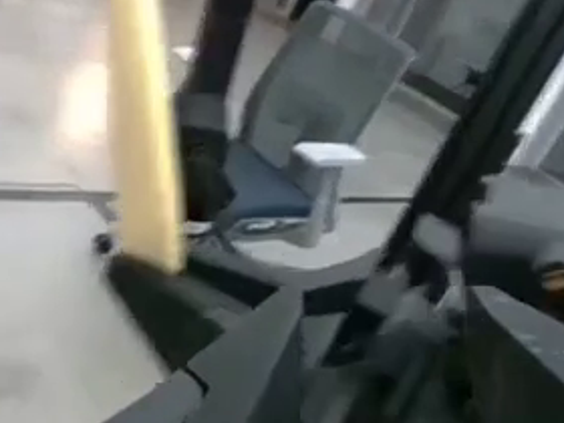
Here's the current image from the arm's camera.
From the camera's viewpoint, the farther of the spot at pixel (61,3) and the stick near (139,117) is the spot at pixel (61,3).
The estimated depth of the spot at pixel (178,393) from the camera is 7.0 cm.
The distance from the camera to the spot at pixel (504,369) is 8.6 cm.
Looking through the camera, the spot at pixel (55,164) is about 267.5 cm away.
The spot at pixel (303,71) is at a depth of 220.4 cm.
